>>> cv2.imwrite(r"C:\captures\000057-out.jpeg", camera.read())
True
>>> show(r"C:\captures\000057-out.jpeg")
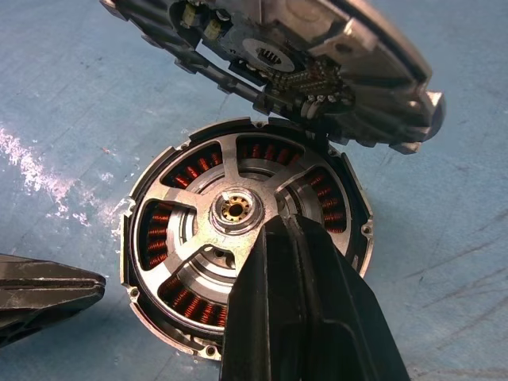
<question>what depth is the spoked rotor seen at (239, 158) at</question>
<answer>13.4 cm</answer>
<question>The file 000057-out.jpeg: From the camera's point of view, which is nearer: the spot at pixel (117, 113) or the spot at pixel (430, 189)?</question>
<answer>The spot at pixel (430, 189)</answer>
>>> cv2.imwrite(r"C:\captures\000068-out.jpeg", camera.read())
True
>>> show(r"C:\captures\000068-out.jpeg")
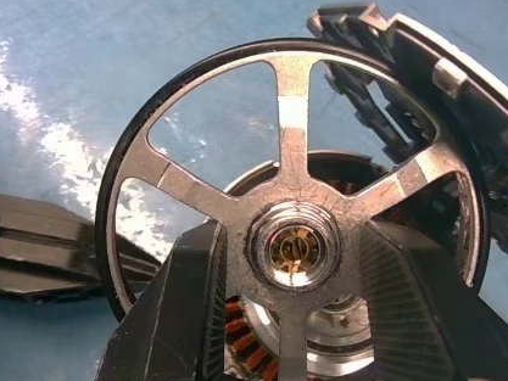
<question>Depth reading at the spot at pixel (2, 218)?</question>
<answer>16.4 cm</answer>
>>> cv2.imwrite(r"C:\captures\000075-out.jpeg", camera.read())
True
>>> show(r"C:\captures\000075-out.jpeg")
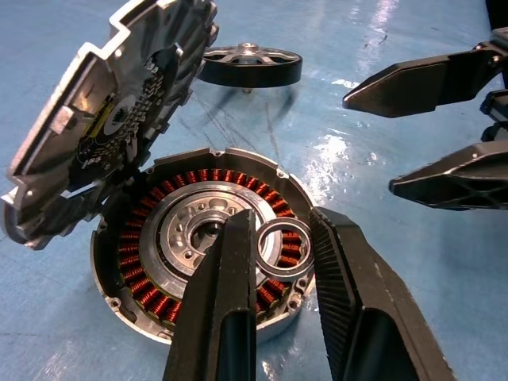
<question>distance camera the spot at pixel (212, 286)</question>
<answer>6.9 cm</answer>
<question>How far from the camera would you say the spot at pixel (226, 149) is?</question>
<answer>16.0 cm</answer>
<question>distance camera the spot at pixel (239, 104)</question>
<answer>24.4 cm</answer>
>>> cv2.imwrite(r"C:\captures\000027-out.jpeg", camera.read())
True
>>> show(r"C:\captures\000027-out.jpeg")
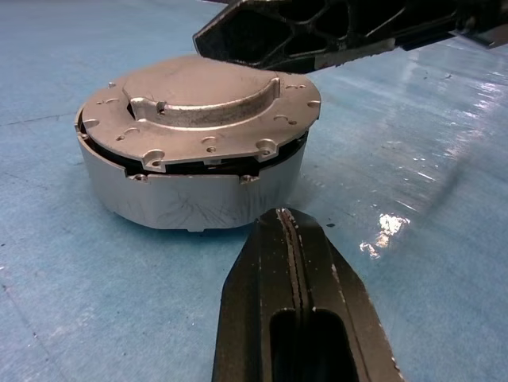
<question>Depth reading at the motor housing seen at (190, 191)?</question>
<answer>10.6 cm</answer>
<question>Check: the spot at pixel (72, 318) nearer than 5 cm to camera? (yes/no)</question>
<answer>No</answer>
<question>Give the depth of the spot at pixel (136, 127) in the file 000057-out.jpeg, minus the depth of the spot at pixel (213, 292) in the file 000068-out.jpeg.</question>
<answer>12.1 cm</answer>
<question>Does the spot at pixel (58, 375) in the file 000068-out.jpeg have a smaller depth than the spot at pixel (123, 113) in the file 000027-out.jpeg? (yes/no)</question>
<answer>No</answer>
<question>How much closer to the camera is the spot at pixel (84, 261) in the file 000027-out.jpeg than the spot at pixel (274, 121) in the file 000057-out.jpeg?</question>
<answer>2.5 cm</answer>
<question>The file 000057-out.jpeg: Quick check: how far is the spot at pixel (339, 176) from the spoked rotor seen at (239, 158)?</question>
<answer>4.2 cm</answer>
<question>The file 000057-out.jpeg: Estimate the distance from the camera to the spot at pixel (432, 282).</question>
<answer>12.8 cm</answer>
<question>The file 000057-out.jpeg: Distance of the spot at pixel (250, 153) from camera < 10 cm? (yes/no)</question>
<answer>No</answer>
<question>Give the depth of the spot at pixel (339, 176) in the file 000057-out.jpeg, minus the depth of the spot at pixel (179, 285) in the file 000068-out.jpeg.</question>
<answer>4.6 cm</answer>
